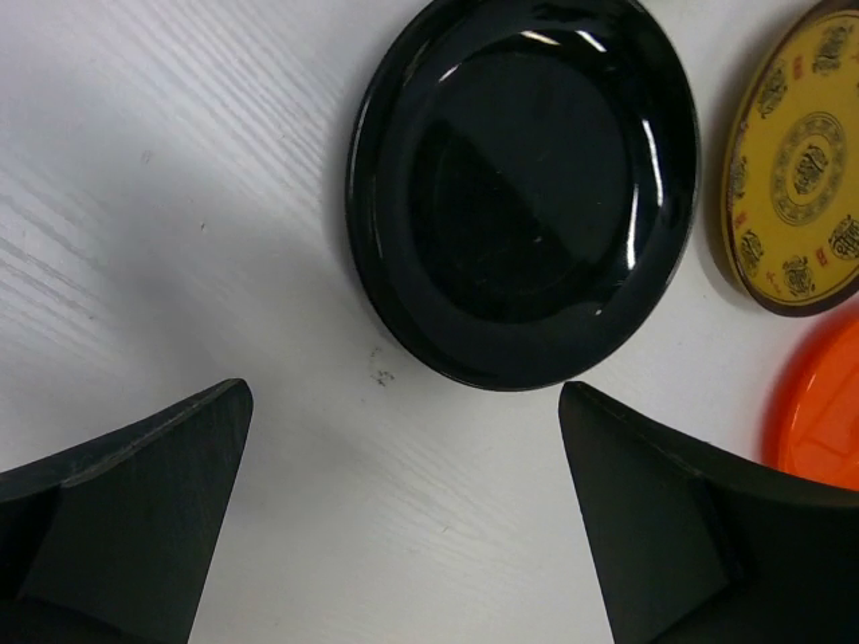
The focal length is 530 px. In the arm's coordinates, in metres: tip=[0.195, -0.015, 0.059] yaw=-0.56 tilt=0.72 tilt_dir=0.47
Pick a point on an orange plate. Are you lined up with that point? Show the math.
Orange plate: pixel (815, 405)
Going straight down, the gripper lands at: (352, 339)
Error right in the image ≈ 0.285 m
Error up in the image ≈ -0.074 m
Image right, in the arm's axes = (cos(yaw), sin(yaw)) = (cos(-0.56), sin(-0.56)) = (0.847, -0.531)
Image up, in the arm's axes = (-sin(yaw), cos(yaw)) = (0.531, 0.847)
Move = error right × image right + error up × image up = 0.285 × (0.847, -0.531) + (-0.074) × (0.531, 0.847) = (0.202, -0.214) m
Target = tip + move = (0.195, -0.015) + (0.202, -0.214) = (0.397, -0.229) m
Distance to move = √(0.202² + (-0.214)²) = 0.294 m
Lined up (within 0.02 m)? 0.294 ≥ 0.02, so no
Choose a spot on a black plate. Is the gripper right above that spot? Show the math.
Black plate: pixel (524, 177)
Going straight down, the gripper lands at: (352, 339)
Error right in the image ≈ 0.066 m
Error up in the image ≈ 0.058 m
Image right, in the arm's axes = (cos(yaw), sin(yaw)) = (cos(-0.56), sin(-0.56)) = (0.847, -0.531)
Image up, in the arm's axes = (-sin(yaw), cos(yaw)) = (0.531, 0.847)
Move = error right × image right + error up × image up = 0.066 × (0.847, -0.531) + 0.058 × (0.531, 0.847) = (0.087, 0.014) m
Target = tip + move = (0.195, -0.015) + (0.087, 0.014) = (0.282, -0.001) m
Distance to move = √(0.087² + 0.014²) = 0.088 m
Lined up (within 0.02 m)? 0.088 ≥ 0.02, so no
